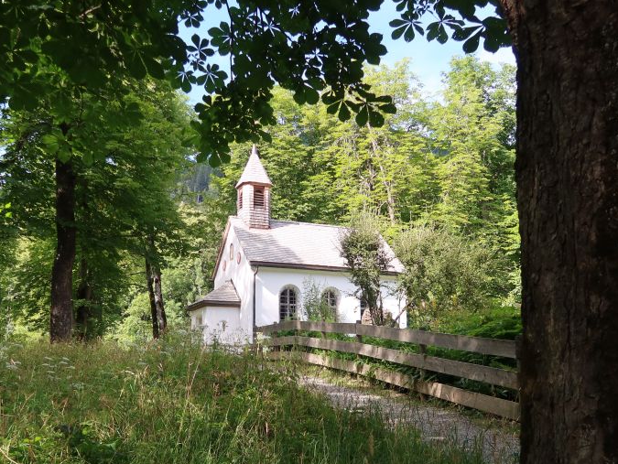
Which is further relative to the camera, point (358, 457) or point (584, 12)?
point (358, 457)

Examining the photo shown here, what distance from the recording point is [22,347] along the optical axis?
809cm

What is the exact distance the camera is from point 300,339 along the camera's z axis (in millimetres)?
12224

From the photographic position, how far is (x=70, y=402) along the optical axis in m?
4.49

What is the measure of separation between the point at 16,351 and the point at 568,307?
7.62m

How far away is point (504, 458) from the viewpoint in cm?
355

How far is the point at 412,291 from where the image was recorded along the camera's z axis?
64.6 feet

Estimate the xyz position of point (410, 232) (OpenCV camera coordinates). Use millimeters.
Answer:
(3839, 24, 20091)

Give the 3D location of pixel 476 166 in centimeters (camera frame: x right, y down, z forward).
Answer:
(989, -386, 3164)

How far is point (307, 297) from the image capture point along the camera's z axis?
24631 millimetres

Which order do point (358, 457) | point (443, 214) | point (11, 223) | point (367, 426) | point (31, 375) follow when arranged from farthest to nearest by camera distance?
point (443, 214)
point (11, 223)
point (31, 375)
point (367, 426)
point (358, 457)

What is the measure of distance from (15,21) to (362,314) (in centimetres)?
2294

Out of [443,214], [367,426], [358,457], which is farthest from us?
[443,214]

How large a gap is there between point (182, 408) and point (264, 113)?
281 cm

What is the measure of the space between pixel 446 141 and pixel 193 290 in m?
24.7

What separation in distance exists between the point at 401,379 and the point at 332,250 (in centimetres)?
2086

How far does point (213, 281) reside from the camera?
34027 millimetres

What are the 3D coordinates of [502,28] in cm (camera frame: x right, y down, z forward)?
(155, -162, 434)

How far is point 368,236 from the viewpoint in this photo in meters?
20.3

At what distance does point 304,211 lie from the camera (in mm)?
36937

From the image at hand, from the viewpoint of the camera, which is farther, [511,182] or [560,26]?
[511,182]

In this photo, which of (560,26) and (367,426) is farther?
(367,426)

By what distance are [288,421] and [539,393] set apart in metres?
2.84
